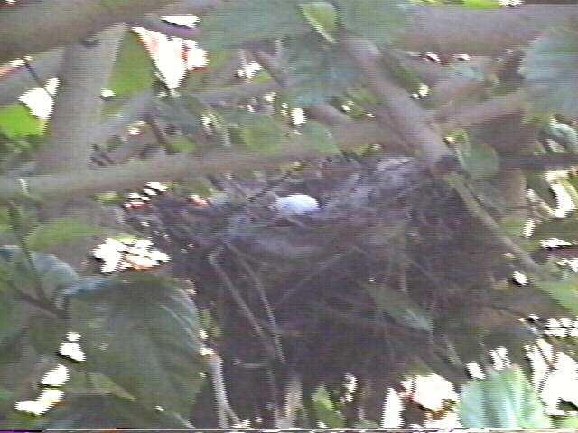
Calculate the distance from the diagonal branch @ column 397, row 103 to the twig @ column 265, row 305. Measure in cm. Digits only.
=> 12.5
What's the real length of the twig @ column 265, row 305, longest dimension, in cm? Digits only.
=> 6.8
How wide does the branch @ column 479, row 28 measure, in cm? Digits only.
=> 2.3
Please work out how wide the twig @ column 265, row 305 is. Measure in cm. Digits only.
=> 0.4
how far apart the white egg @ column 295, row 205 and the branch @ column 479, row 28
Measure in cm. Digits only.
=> 12.8
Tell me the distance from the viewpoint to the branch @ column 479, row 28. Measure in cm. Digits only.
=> 46.6
